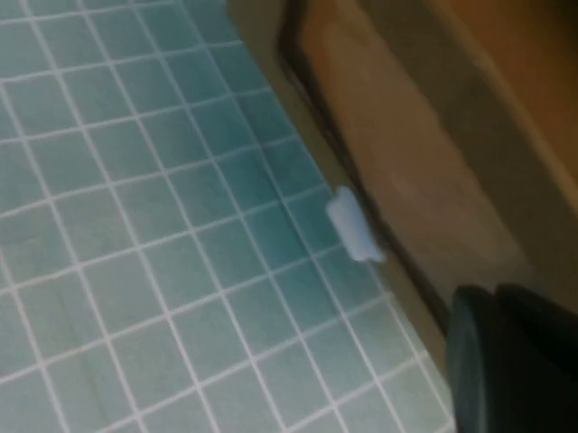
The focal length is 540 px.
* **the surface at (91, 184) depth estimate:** 39.0 cm
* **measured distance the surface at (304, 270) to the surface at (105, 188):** 16.0 cm
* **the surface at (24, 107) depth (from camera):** 39.7 cm
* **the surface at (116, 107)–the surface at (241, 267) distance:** 15.8 cm
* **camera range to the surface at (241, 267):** 40.3 cm
